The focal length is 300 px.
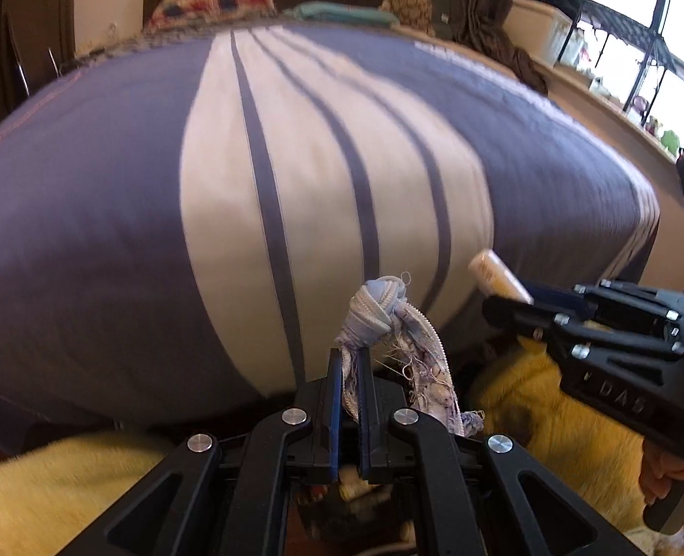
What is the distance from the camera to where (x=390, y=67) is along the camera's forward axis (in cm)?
35.0

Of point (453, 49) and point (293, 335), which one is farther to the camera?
point (453, 49)

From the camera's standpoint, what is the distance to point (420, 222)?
184mm

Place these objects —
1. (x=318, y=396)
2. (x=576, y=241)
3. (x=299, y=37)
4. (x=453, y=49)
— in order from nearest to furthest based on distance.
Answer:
(x=318, y=396) → (x=576, y=241) → (x=299, y=37) → (x=453, y=49)

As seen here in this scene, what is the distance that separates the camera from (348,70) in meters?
0.30

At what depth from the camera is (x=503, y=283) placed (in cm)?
14.9

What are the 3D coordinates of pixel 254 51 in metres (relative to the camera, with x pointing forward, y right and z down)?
(0.386, -0.148, -0.374)

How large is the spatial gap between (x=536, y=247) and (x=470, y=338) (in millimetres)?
163

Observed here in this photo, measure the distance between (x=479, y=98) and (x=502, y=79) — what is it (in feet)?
1.83

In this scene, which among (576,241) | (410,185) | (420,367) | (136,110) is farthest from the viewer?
(576,241)

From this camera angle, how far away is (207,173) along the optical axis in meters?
0.15

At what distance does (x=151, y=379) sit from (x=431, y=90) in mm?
390

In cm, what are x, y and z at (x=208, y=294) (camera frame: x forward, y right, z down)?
(15.9, -7.5, 0.9)

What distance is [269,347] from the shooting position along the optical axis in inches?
8.24

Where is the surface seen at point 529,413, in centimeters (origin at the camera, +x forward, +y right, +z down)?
(32.0, 24.9, 18.1)

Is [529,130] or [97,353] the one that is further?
[529,130]

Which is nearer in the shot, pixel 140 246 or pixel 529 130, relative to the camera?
pixel 140 246

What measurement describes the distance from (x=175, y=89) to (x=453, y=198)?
29.3 cm

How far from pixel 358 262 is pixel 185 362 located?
141 millimetres

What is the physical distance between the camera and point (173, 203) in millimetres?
141

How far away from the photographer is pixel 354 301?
123 millimetres

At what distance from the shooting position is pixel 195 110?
19.7 cm

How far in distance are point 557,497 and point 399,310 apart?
0.306 feet
